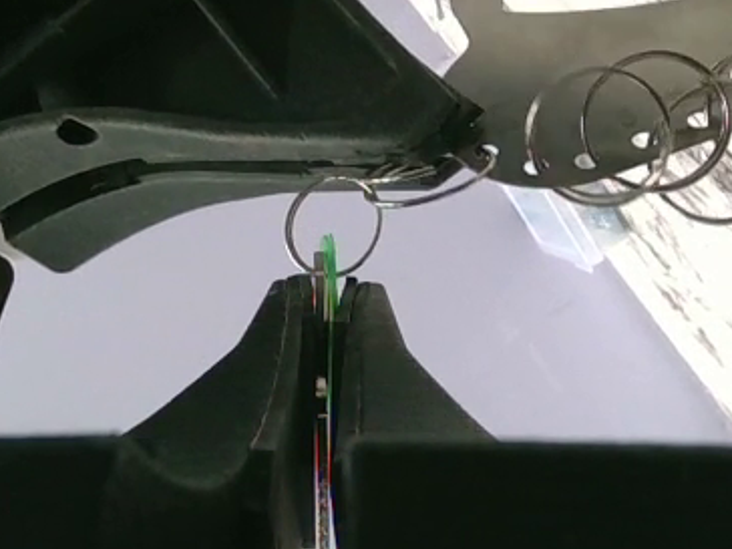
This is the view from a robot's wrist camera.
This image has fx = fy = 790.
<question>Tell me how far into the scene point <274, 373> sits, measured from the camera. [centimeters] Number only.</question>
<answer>9.9</answer>
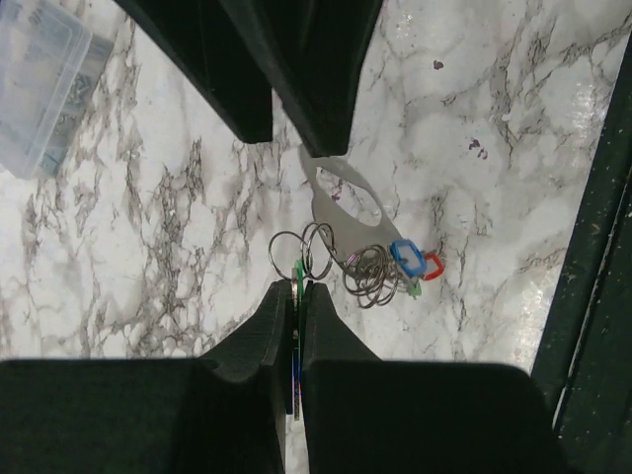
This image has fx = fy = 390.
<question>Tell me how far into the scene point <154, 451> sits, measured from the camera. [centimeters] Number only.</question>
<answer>3.1</answer>
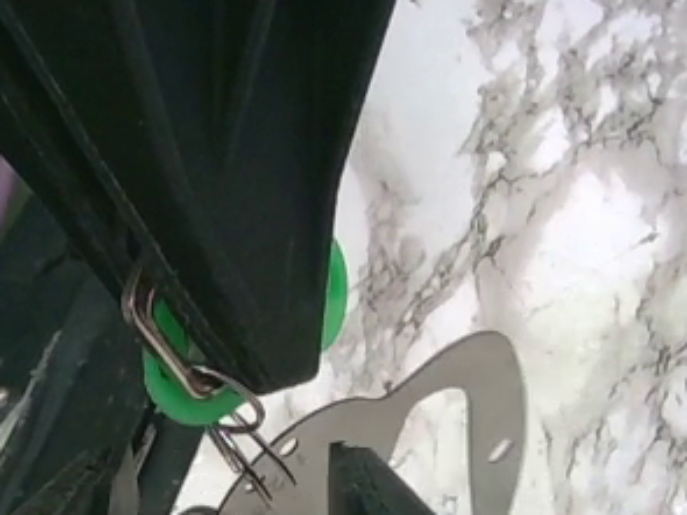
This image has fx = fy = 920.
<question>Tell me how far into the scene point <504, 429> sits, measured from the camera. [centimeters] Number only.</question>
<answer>38.0</answer>
